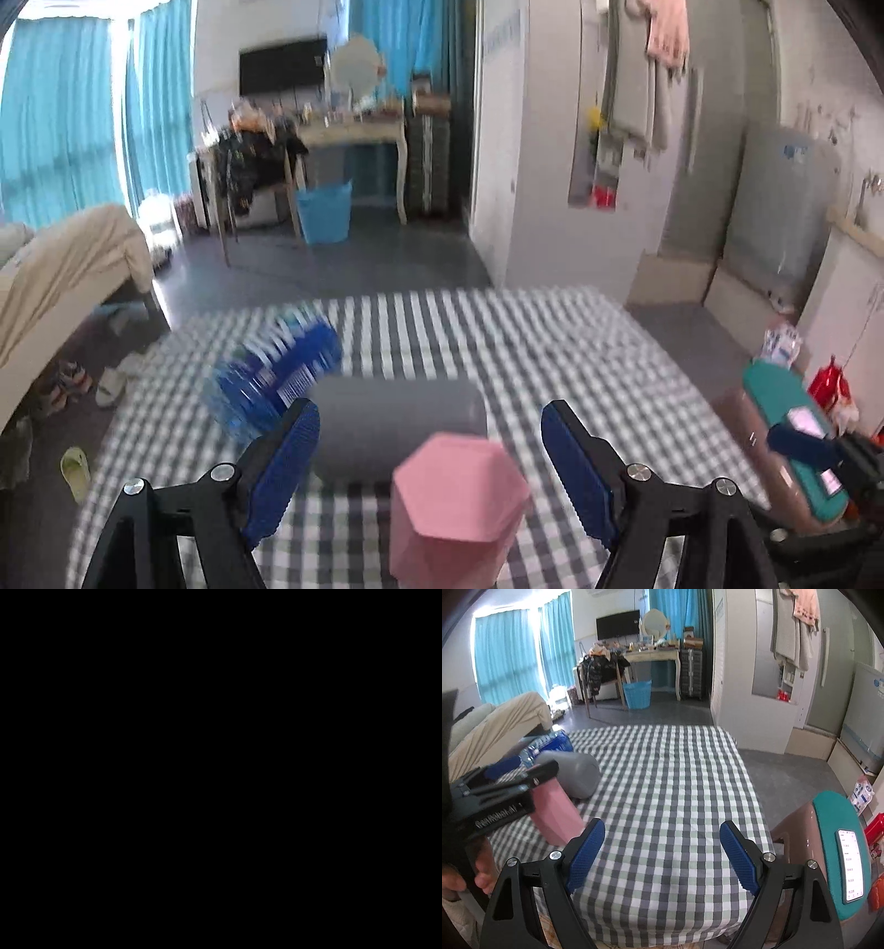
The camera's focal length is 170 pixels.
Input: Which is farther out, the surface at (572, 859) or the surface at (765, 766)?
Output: surface at (765, 766)
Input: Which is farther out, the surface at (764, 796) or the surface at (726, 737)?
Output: surface at (764, 796)
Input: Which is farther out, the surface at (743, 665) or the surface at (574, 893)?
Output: surface at (743, 665)
